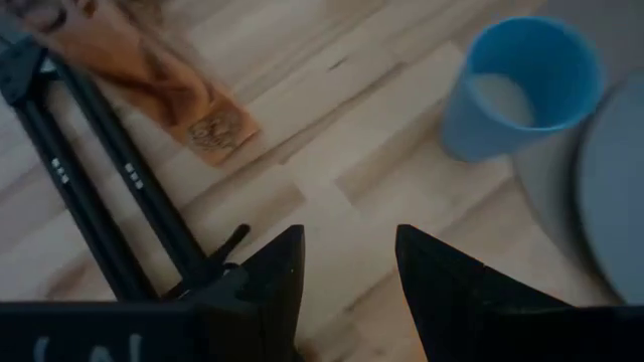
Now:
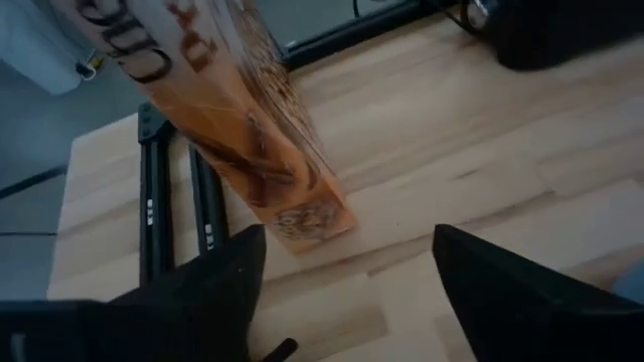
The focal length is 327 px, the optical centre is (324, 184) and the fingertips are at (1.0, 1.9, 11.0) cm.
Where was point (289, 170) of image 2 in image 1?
[188, 86]
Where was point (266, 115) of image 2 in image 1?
[154, 42]
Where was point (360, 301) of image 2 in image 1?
[280, 184]
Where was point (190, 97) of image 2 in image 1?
[89, 37]
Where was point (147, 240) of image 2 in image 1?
[70, 197]
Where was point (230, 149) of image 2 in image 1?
[134, 76]
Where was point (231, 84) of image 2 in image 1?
[118, 21]
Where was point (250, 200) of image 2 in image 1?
[162, 121]
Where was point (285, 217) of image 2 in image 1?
[197, 131]
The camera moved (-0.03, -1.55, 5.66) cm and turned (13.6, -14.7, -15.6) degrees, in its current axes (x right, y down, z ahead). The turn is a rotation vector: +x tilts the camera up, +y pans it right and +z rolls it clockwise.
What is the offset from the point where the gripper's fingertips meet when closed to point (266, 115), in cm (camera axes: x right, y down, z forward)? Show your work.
Same point in image 1: (154, 42)
Lens distortion: small, but the point shifts too little to triangulate reliably
Depth ≈ 13.1 cm
Right of the camera = (x − centre x) × depth / focal length = (266 − 324) × 13.1 / 327 = -2.3 cm
Down from the camera = (y − centre y) × depth / focal length = (115 − 184) × 13.1 / 327 = -2.8 cm
Offset = (right, down, depth) − fingertips = (-2.3, -2.8, 13.1) − (1.0, 1.9, 11.0) = (-3.3, -4.7, 2.1) cm
Would closing now pinch that exact spot? no
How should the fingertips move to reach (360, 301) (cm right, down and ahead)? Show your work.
Same point in image 1: (280, 184)
Lens distortion: small
Corrected for the turn = (280, 184) rotated by (-13.6, 14.7, 15.6) degrees = (354, 262)
Disparity in y = 262 − 301 = -39 px
Pixels from centre = 262 − 184 = 78 px
Depth = (focal length × move down − pixels from centre × move ahead) / disparity = (327 × (-1.55) − 78 × 5.66) / (-39) = (-506.85 − 441.48) / (-39) = -948.33 / (-39) = 24.3 cm
Right of the camera = (x − centre x) × depth / focal length = (360 − 324) × 24.3 / 327 = 2.7 cm
Down from the camera = (y − centre y) × depth / focal length = (301 − 184) × 24.3 / 327 = 8.7 cm
Offset = (right, down, depth) − fingertips = (2.7, 8.7, 24.3) − (1.0, 1.9, 11.0) = (1.7, 6.8, 13.3) cm
Would closing now pinch that exact spot? no
